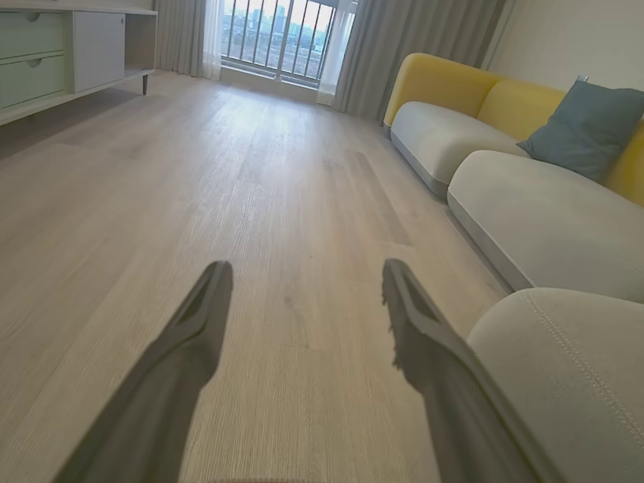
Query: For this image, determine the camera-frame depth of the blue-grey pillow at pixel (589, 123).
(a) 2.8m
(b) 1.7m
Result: b
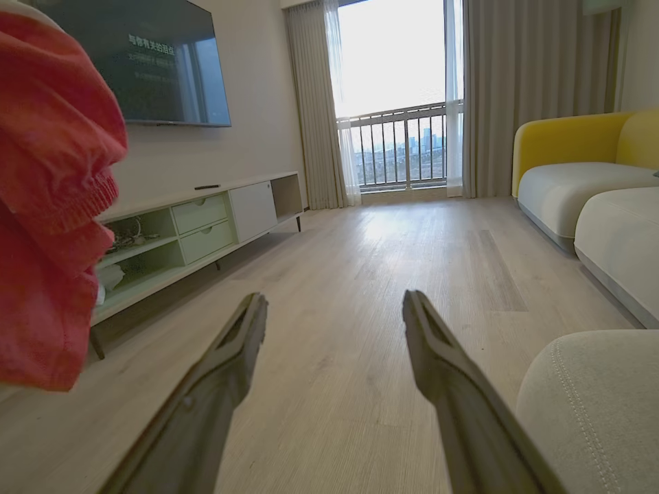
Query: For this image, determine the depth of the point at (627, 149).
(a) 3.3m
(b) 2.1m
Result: b
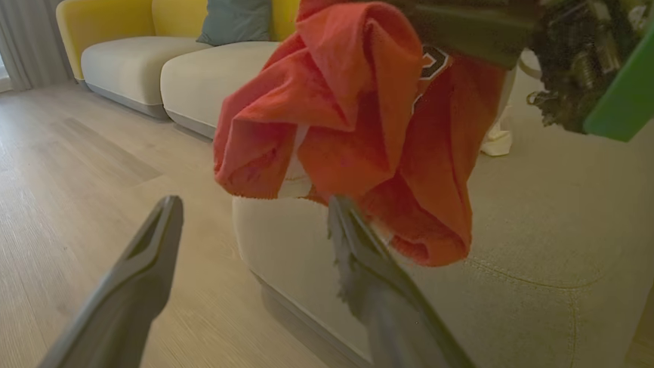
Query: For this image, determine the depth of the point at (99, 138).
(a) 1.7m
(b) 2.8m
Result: a
